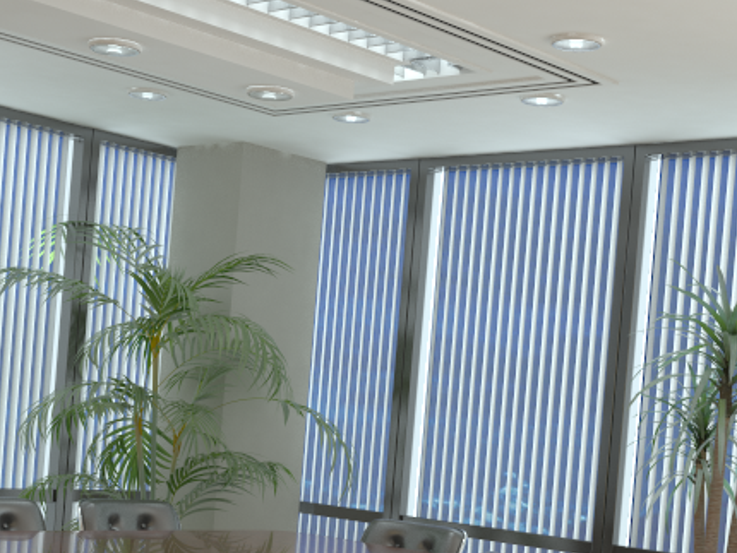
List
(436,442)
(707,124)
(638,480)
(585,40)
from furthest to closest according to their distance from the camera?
(436,442)
(638,480)
(707,124)
(585,40)

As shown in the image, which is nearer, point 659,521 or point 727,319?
point 727,319

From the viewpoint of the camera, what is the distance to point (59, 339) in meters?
9.33

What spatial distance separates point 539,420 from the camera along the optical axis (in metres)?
9.04

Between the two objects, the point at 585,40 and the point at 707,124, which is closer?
the point at 585,40

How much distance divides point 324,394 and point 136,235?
1712mm

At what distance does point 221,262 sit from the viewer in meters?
9.54

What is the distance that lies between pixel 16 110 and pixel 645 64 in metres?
3.91

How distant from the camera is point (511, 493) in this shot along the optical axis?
9.17 m

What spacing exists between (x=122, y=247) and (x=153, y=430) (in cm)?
147

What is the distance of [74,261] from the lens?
30.5 feet

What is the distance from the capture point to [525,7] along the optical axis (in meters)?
6.06

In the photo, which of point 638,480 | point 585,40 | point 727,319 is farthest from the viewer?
point 638,480

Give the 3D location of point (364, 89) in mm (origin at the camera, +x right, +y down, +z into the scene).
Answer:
(-28, -933, 7776)

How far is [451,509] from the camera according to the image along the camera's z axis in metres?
9.37

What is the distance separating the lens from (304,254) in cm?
997

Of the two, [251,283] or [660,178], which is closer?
[660,178]

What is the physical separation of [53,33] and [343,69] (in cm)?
136

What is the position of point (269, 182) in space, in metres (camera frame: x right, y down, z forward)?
(-0.63, -0.59, 9.72)

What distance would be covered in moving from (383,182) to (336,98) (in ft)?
9.75

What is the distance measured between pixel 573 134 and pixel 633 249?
2.39ft

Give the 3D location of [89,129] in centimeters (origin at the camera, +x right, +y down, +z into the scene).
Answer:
(-173, -91, 941)

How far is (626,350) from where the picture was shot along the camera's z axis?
8628mm
